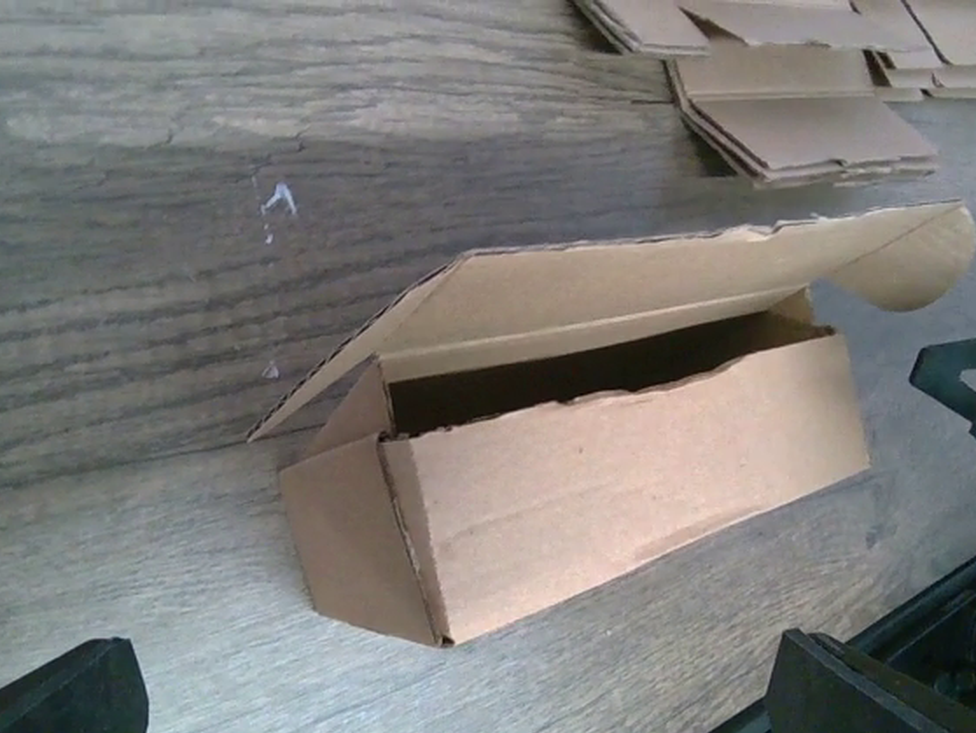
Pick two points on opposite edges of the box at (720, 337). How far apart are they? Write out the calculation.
True size ≈ 23.3 cm
Edge pixels: (291, 525), (973, 227)
Size in pixels = √((973 - 291)² + (525 - 227)²) = 744 px
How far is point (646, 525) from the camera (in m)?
0.186
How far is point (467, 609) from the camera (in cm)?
15.8
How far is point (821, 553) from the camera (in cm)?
36.9
